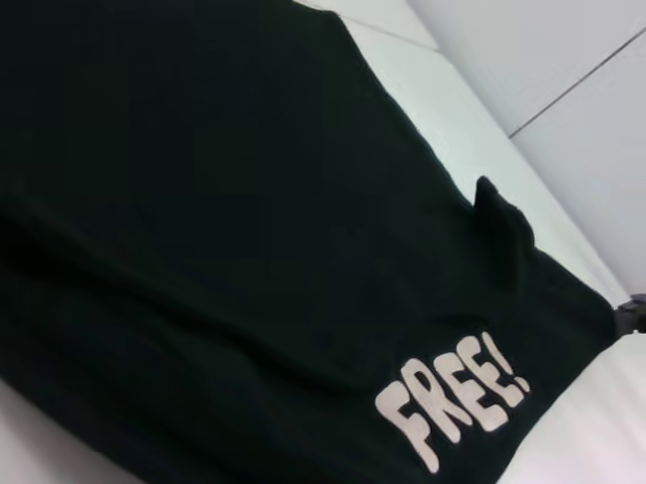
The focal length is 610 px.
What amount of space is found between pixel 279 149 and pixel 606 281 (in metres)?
0.587

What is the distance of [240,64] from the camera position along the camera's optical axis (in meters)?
0.431

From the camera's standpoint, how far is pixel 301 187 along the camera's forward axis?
0.397 m

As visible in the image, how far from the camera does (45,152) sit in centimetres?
27.2

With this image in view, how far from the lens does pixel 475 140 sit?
2.565 ft

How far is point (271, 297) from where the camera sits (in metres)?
0.318

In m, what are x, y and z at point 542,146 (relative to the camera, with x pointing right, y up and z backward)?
(0.335, 0.147, -0.918)

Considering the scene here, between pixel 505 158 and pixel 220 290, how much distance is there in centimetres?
63.0

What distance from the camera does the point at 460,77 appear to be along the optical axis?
0.938 m

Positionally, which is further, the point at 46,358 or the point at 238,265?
the point at 238,265

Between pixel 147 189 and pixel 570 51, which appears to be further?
pixel 570 51

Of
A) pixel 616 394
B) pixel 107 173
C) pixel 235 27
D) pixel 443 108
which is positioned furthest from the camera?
pixel 443 108

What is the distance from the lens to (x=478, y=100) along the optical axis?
3.075 ft

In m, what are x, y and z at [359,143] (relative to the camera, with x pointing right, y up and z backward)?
(0.034, 0.080, -0.482)

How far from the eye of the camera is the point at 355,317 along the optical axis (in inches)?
14.03

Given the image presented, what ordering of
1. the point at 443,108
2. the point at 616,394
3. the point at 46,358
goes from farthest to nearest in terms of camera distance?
the point at 443,108 > the point at 616,394 > the point at 46,358

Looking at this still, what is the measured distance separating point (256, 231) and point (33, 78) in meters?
0.133

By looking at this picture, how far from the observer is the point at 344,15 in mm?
700

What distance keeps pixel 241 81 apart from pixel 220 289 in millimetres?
184

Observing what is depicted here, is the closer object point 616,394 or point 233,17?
point 233,17

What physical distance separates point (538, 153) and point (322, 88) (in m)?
0.541

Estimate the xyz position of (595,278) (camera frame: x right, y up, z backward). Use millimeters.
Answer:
(352, -42, -784)

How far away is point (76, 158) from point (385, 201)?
0.784ft
